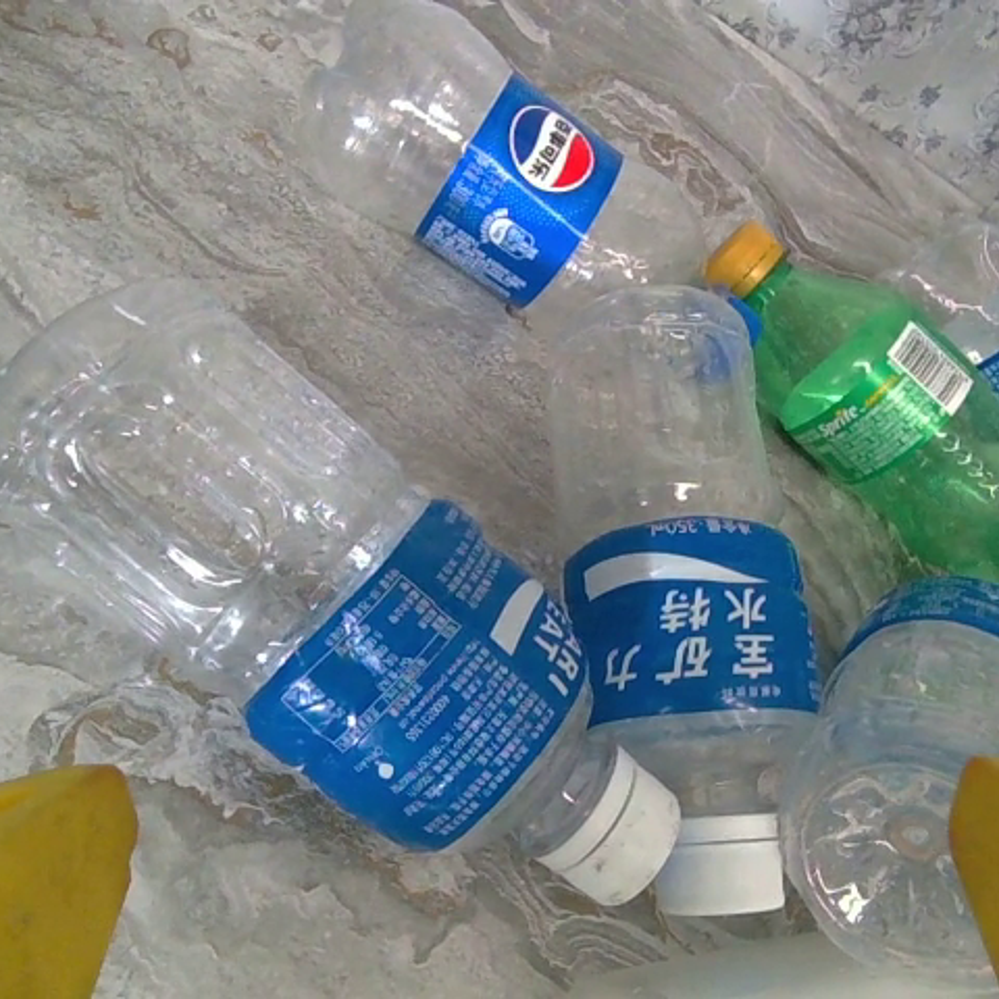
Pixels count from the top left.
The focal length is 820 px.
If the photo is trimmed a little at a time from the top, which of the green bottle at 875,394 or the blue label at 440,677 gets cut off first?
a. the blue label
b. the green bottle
b.
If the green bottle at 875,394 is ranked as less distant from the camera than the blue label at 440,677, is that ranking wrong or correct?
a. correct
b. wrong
b.
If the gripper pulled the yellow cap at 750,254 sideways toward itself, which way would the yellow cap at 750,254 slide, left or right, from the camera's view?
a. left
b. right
a.
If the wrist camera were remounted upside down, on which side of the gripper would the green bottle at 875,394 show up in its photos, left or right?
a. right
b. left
b.
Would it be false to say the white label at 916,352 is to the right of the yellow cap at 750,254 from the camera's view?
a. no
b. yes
a.
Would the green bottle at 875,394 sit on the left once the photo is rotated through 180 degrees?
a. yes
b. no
a.
